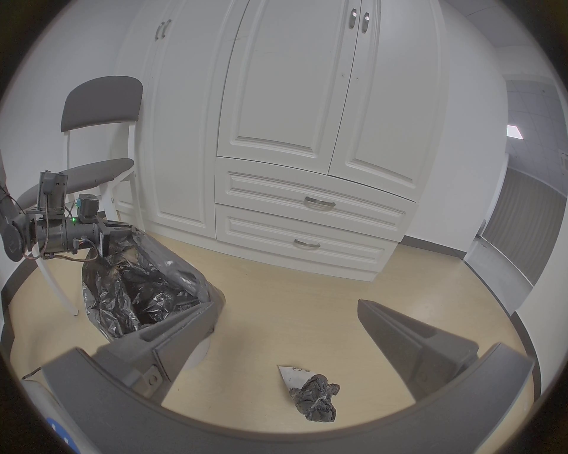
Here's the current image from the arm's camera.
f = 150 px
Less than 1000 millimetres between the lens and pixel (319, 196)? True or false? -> true
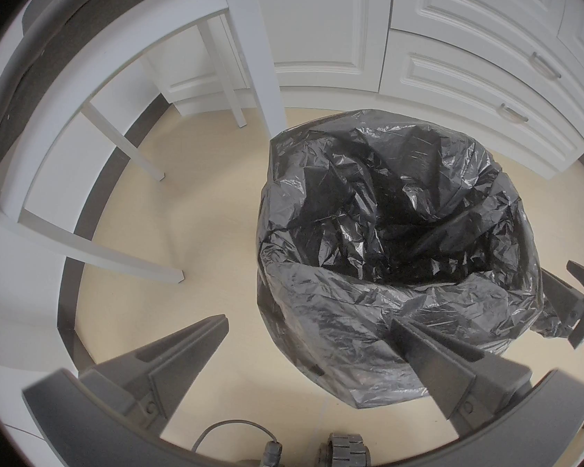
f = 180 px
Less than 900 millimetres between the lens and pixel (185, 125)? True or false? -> true
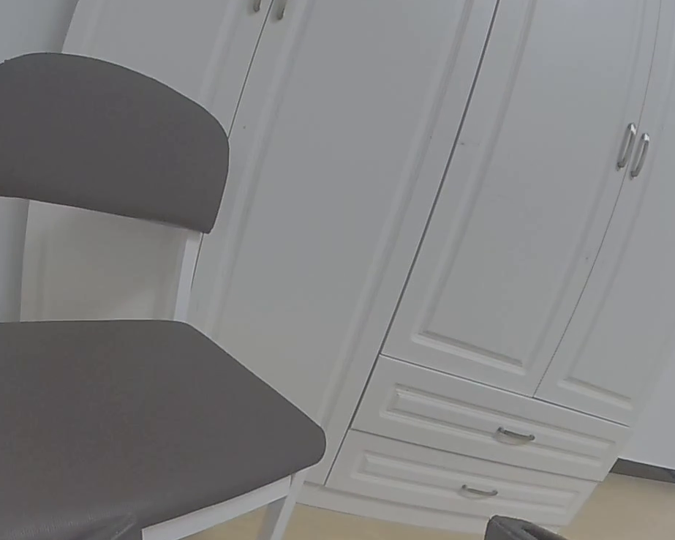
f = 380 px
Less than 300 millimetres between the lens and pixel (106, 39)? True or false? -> false
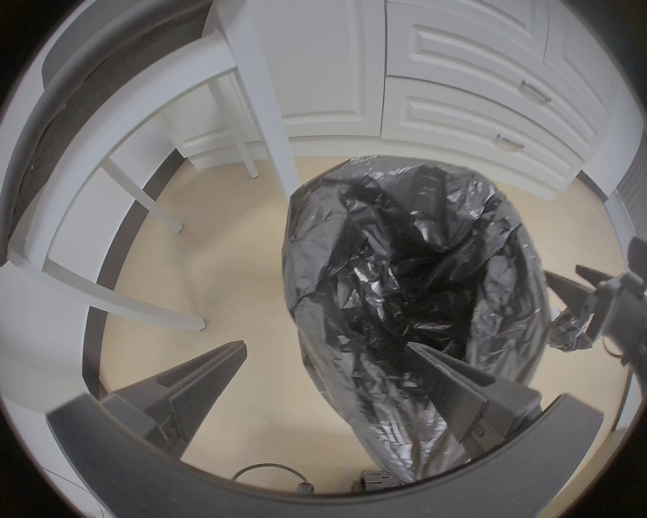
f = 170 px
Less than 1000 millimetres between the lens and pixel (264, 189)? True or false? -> true
